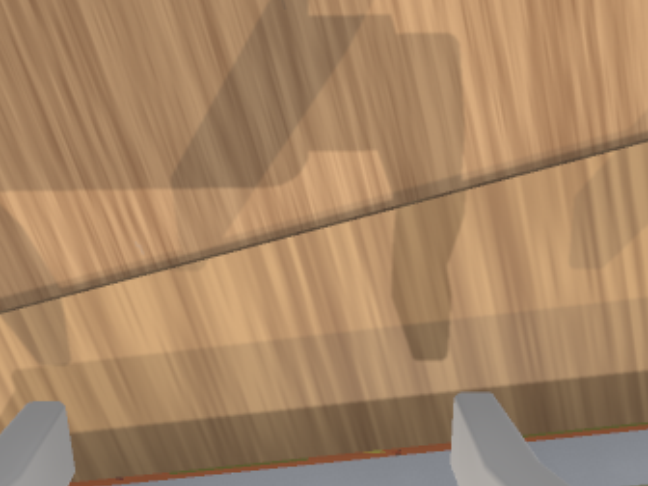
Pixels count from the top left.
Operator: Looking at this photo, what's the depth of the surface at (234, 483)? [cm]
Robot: The surface at (234, 483) sits about 16 cm away.
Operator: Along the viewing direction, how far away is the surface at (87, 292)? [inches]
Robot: Approximately 6 in.
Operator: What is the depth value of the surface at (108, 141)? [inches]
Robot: Roughly 5 in from the viewpoint.
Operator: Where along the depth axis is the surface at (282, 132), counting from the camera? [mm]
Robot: 131 mm or so.
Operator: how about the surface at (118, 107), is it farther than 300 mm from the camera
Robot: no
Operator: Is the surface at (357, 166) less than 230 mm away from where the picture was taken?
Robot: yes
